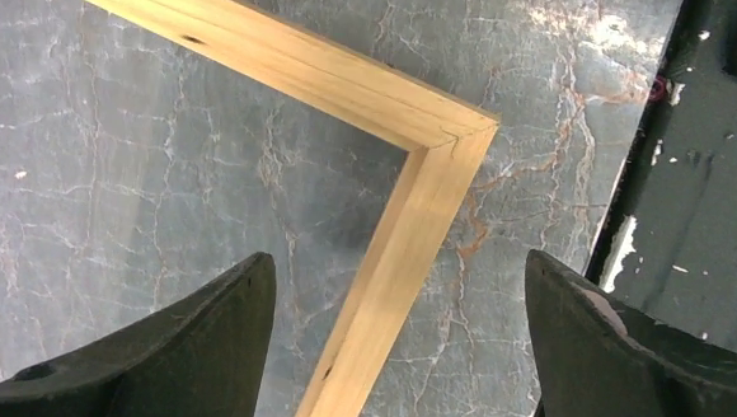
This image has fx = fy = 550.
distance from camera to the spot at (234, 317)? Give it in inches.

4.5 inches or so.

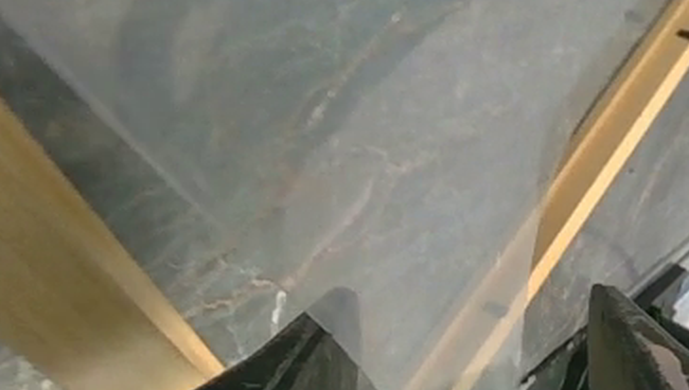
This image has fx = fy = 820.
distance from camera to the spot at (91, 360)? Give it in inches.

5.6 inches or so.

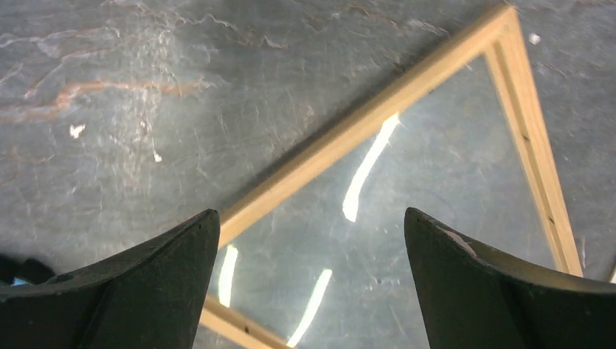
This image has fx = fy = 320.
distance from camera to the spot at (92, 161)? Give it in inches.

8.3 inches or so.

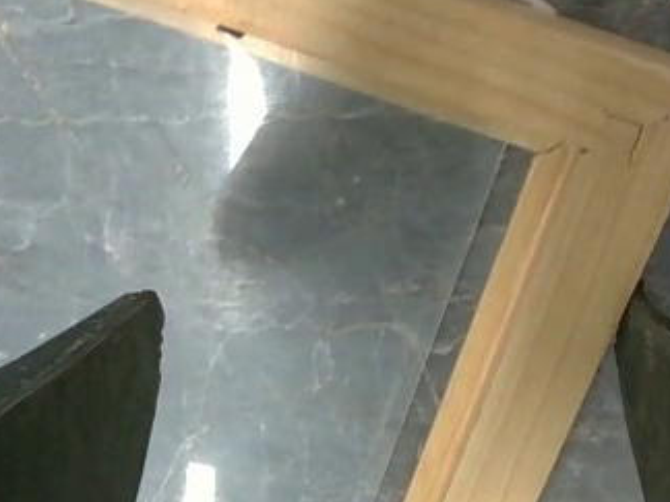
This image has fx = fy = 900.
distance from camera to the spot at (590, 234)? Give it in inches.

5.5 inches or so.

